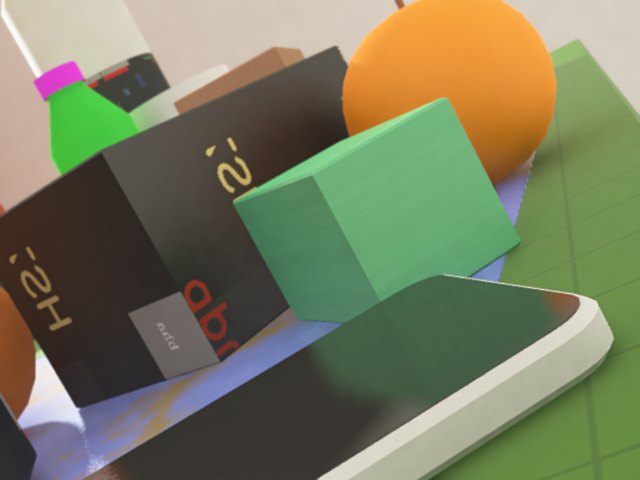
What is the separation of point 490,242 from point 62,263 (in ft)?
0.459

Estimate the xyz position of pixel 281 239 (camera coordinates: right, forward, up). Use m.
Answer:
(-0.010, 0.238, 0.000)

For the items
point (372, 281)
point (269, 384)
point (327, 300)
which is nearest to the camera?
point (269, 384)

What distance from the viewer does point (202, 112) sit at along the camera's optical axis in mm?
288

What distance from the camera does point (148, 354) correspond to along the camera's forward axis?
0.917 ft

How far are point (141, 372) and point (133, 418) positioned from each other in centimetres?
3.3

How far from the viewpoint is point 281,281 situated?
0.257m

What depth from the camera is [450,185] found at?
20.9cm

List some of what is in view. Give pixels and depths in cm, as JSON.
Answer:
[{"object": "box", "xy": [165, 236], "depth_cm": 26.2}]

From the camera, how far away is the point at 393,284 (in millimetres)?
203

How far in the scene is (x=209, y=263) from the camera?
0.890ft

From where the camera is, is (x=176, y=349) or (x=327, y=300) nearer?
(x=327, y=300)

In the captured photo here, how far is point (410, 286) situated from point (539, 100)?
12.1 cm

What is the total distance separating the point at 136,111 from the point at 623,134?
0.402m

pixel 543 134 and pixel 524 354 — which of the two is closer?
pixel 524 354

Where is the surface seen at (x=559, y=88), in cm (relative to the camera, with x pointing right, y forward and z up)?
(13.0, 49.8, 8.2)

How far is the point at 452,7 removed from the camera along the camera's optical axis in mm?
289

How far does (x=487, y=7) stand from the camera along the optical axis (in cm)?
29.1
